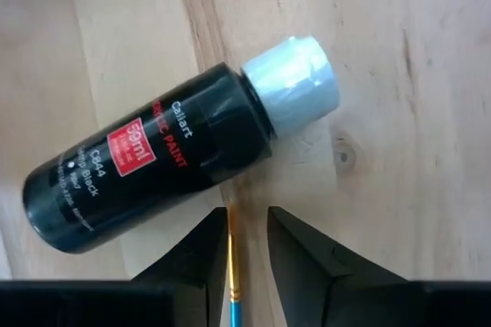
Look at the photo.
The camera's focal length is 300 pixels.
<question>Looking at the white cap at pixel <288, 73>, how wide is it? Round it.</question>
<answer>About 0.02 m.</answer>
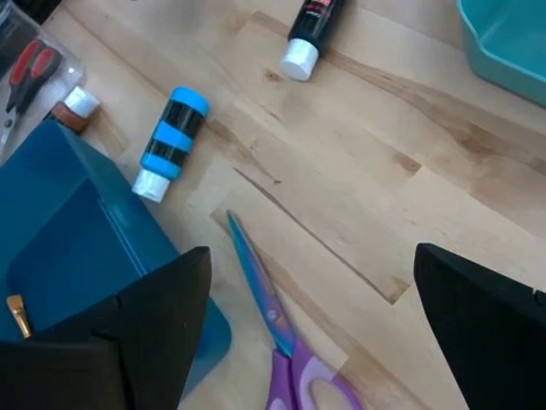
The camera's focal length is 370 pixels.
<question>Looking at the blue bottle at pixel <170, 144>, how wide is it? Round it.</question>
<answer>About 0.03 m.</answer>
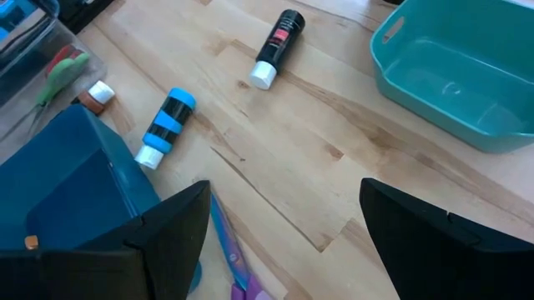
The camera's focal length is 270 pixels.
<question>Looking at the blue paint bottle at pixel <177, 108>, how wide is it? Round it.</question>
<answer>About 0.03 m.</answer>
